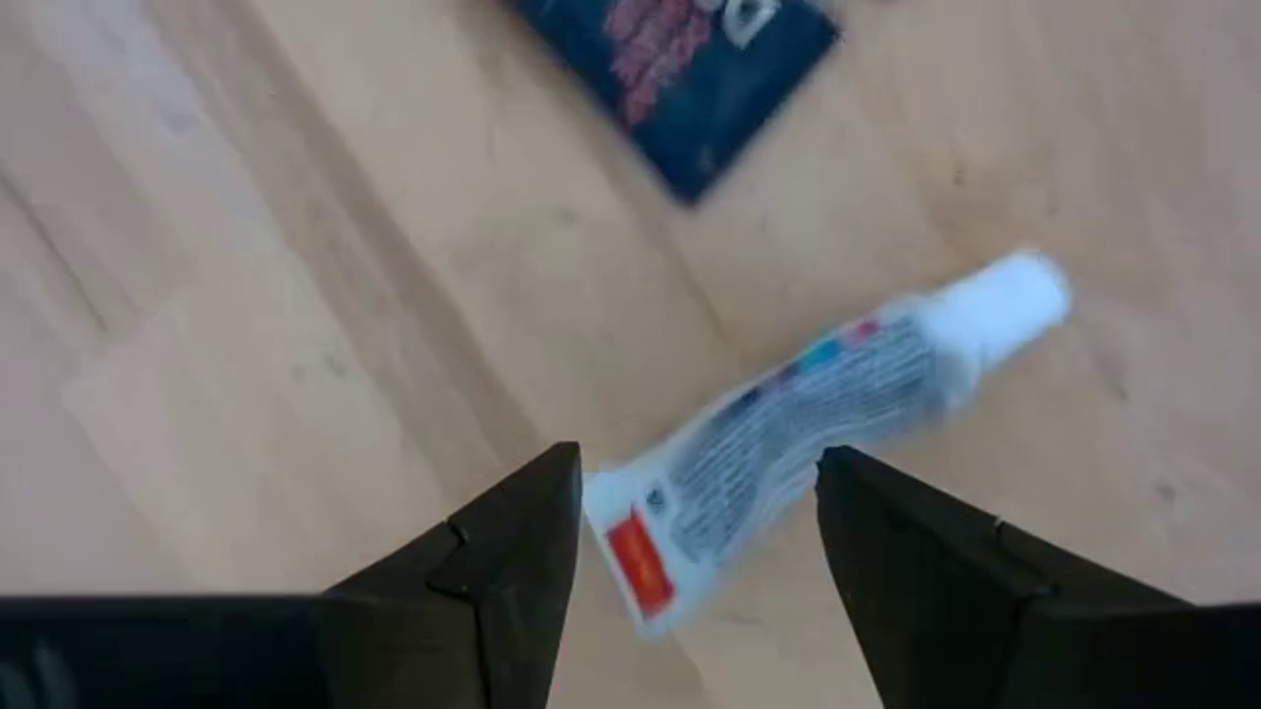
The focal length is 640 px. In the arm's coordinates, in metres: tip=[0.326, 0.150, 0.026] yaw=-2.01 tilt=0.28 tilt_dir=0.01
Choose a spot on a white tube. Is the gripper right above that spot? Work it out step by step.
White tube: pixel (680, 505)
Where the gripper would land: (698, 449)
Gap right in the picture: about -0.003 m
Gap up in the picture: about -0.010 m
Picture right, in the arm's axes = (cos(yaw), sin(yaw)) = (cos(-2.01), sin(-2.01)) = (-0.425, -0.905)
Picture up, in the arm's axes = (-sin(yaw), cos(yaw)) = (0.905, -0.425)
Move = gap right * picture right + gap up * picture up = -0.003 * (-0.425, -0.905) + (-0.010) * (0.905, -0.425) = (-0.008, 0.007) m
Target = tip + move = (0.326, 0.150) + (-0.008, 0.007) = (0.318, 0.157) m
Length of the move = sqrt((-0.008)^2 + 0.007^2) = 0.011 m
Lined up (within 0.02 m)? 0.011 < 0.02, so yes
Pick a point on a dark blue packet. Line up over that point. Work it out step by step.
Dark blue packet: pixel (694, 65)
Where the gripper would land: (698, 449)
Gap right in the picture: about -0.003 m
Gap up in the picture: about 0.074 m
Picture right, in the arm's axes = (cos(yaw), sin(yaw)) = (cos(-2.01), sin(-2.01)) = (-0.425, -0.905)
Picture up, in the arm's axes = (-sin(yaw), cos(yaw)) = (0.905, -0.425)
Move = gap right * picture right + gap up * picture up = -0.003 * (-0.425, -0.905) + 0.074 * (0.905, -0.425) = (0.068, -0.029) m
Target = tip + move = (0.326, 0.150) + (0.068, -0.029) = (0.394, 0.121) m
Length of the move = sqrt(0.068^2 + (-0.029)^2) = 0.074 m
Lined up before the move (within 0.02 m)? 0.074 >= 0.02, so no
